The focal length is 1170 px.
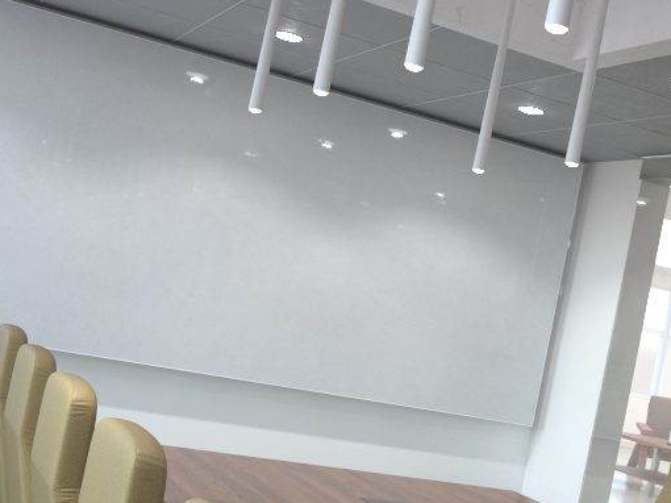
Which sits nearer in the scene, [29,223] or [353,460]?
[29,223]

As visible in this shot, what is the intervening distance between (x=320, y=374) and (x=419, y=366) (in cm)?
91

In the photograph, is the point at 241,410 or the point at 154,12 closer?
the point at 154,12

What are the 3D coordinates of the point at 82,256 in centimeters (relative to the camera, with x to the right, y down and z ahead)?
(-191, 4, 913)

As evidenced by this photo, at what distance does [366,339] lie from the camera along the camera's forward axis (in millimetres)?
9953

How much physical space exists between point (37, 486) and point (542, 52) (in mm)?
4766

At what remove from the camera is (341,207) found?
9.85 metres

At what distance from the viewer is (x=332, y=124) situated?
9796 millimetres

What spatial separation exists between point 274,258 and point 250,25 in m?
2.14

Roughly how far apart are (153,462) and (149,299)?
7.14 metres

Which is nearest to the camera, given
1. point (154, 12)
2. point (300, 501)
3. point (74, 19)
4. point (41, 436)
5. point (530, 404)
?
point (41, 436)

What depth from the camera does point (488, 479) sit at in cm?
1065

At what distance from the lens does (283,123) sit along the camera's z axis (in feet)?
31.6

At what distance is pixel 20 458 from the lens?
3.71m

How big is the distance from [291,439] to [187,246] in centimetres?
189

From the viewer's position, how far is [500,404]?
1043 cm

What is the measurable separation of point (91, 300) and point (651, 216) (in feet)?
15.1

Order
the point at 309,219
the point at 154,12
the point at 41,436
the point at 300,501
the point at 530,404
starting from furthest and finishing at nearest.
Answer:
the point at 530,404
the point at 309,219
the point at 154,12
the point at 300,501
the point at 41,436

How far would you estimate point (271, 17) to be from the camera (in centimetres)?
614

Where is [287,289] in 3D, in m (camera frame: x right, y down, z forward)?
(-0.39, 0.31, 9.70)

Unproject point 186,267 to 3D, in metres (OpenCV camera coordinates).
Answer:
(-1.17, 0.13, 9.40)

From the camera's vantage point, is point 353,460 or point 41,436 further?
point 353,460

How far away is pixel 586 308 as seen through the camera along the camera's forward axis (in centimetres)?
1039
